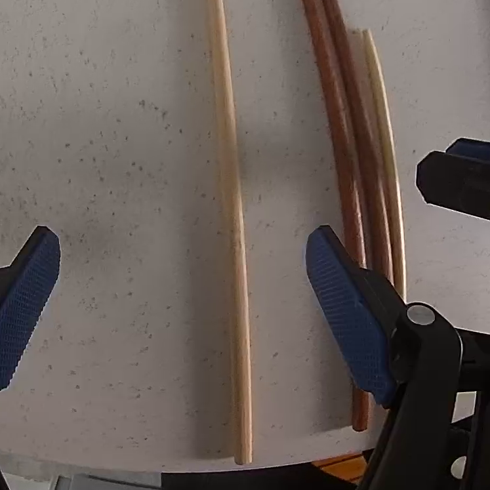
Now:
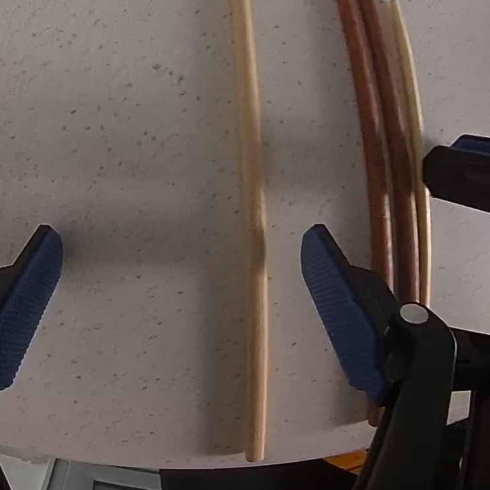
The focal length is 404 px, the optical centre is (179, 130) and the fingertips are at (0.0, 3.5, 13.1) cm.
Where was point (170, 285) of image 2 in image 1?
[159, 300]
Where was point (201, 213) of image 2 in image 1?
[185, 236]
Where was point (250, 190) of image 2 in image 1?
[230, 216]
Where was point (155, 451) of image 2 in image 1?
[149, 456]
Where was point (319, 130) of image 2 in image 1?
[294, 157]
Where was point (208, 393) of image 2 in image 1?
[195, 398]
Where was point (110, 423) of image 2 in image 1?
[106, 429]
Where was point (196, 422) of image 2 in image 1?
[186, 428]
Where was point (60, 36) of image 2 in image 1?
[53, 75]
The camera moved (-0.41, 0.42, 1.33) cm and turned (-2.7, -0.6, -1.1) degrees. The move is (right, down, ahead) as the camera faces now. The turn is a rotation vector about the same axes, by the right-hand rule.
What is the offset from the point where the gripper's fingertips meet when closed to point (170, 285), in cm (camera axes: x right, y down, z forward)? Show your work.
In image 1: (159, 300)
Lens distortion: too large to triangulate
Depth by eye ≈ 12.5 cm
Right of the camera ≈ -0.3 cm
Down from the camera ≈ 5.0 cm
From the fingertips = (right, down, depth) - fingertips = (-0.3, 5.0, 12.5) - (0.0, 3.5, 13.1) = (-0.3, 1.5, -0.6) cm
Would closing now pinch that exact spot? maybe
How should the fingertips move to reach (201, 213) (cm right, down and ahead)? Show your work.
In image 1: (185, 236)
Lens distortion: small
Without the rotation = (185, 236) rotated by (2.7, 0.6, 1.1) degrees = (187, 216)
Shift in x = 187 - 201 = -14 px
Pixels from centre = 187 - 179 = 8 px
Depth = (focal length · move right - pixels from centre · move ahead) / shift = (404 · (-0.41) - 8 · 1.33) / (-14) = (-165.64 - 10.64) / (-14) = -176.28 / (-14) = 12.6 cm
Right of the camera = (x - centre x) · depth / focal length = (201 - 179) · 12.6 / 404 = 0.7 cm
Down from the camera = (y - centre y) · depth / focal length = (213 - 130) · 12.6 / 404 = 2.6 cm
From the fingertips = (right, down, depth) - fingertips = (0.7, 2.6, 12.6) - (0.0, 3.5, 13.1) = (0.7, -0.9, -0.5) cm
Would closing now pinch that exact spot? yes
